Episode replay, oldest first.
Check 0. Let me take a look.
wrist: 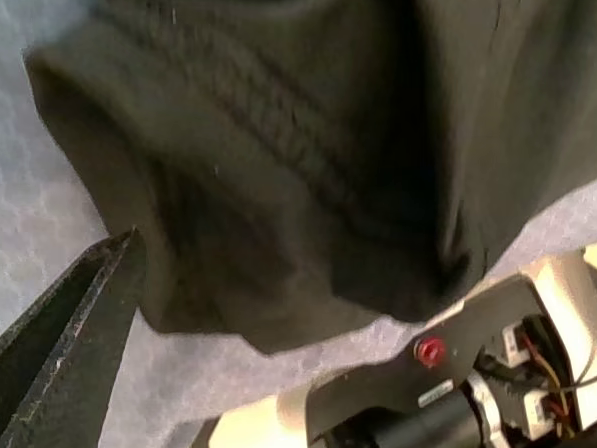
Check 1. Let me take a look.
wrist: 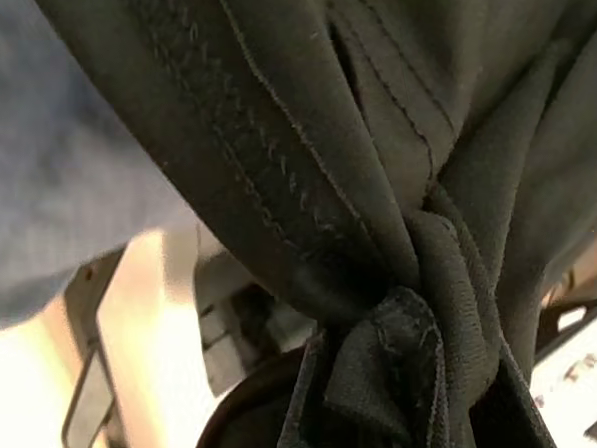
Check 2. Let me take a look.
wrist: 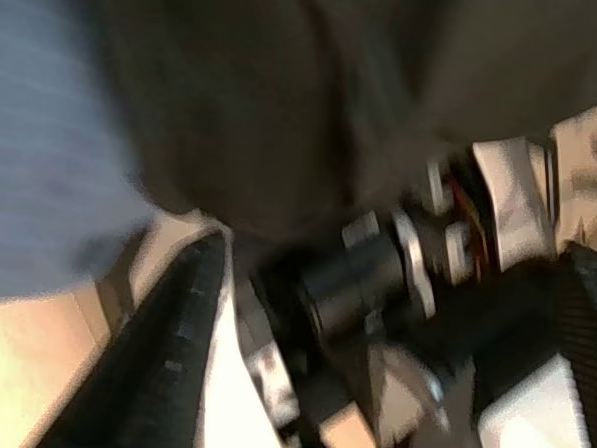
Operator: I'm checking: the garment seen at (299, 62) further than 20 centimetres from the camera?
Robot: No.
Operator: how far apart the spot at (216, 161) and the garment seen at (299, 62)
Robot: Around 3.5 centimetres.
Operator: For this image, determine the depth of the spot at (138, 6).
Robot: Around 14.7 centimetres.
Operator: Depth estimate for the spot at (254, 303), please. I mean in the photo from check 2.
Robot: Around 62.6 centimetres.
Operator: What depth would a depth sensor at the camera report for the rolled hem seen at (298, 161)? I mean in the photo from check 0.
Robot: Around 10.2 centimetres.
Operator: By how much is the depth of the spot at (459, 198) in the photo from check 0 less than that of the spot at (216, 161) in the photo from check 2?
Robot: 8.6 centimetres.
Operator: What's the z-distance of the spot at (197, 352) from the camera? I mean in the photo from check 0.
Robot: Around 17.0 centimetres.
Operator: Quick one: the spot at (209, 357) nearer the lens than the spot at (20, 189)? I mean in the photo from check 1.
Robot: No.
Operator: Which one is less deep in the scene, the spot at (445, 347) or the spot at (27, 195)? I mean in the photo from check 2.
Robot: The spot at (27, 195).
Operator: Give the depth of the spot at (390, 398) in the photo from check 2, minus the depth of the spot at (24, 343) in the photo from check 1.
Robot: -14.0 centimetres.
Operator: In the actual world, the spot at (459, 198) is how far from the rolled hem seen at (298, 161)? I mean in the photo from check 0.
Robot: Around 2.5 centimetres.
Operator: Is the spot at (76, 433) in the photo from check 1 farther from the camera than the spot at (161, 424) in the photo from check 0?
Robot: Yes.
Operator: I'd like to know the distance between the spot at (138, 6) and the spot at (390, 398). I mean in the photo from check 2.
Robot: Around 41.4 centimetres.
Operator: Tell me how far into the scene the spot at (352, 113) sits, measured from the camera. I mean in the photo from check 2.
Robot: Around 18.3 centimetres.
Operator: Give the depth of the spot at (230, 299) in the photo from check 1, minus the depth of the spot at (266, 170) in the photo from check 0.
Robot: 51.0 centimetres.
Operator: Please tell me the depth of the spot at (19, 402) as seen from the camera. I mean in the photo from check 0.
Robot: Around 8.9 centimetres.
